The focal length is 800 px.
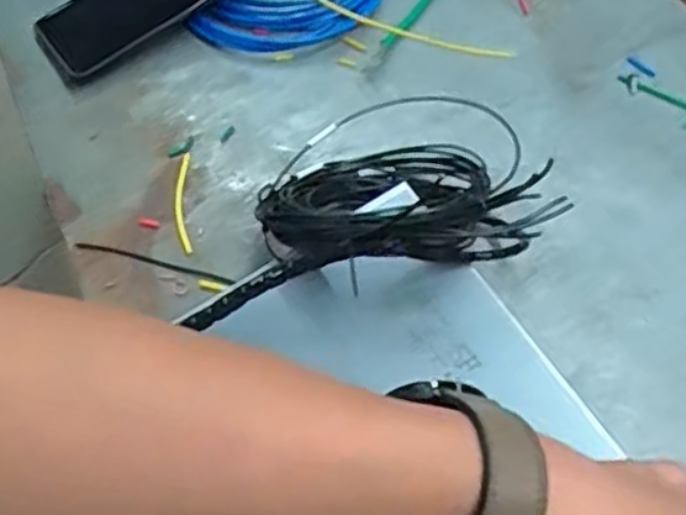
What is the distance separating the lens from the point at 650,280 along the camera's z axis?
50.7 centimetres

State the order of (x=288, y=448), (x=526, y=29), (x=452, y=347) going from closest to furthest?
(x=288, y=448) < (x=452, y=347) < (x=526, y=29)

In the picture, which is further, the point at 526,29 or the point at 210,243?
the point at 526,29

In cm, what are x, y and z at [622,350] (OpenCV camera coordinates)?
(15.6, 5.1, 48.4)

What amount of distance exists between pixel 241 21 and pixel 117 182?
16.0 centimetres

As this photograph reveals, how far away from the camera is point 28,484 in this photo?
0.685ft

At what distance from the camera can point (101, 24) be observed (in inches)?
22.02

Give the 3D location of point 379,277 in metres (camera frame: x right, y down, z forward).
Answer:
(0.018, 0.010, 0.439)

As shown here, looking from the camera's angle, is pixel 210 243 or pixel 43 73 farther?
pixel 43 73

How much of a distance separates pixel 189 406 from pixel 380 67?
1.325 feet

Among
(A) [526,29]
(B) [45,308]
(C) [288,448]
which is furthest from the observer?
(A) [526,29]

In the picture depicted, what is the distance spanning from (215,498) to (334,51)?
1.357 feet

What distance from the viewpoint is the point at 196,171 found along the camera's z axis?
0.51m

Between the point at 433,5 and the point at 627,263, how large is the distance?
0.801 ft

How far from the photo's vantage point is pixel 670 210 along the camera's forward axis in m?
0.53

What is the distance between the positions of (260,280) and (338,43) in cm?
24.7

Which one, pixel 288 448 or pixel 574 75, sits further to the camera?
pixel 574 75

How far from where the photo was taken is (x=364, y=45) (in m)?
0.58

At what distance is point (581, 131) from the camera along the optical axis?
556 millimetres

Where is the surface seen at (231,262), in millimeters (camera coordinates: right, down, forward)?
(-68, 3, 479)

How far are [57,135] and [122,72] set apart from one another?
2.60 inches

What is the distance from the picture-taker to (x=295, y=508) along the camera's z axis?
0.798 feet

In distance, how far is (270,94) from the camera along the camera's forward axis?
55.7 cm
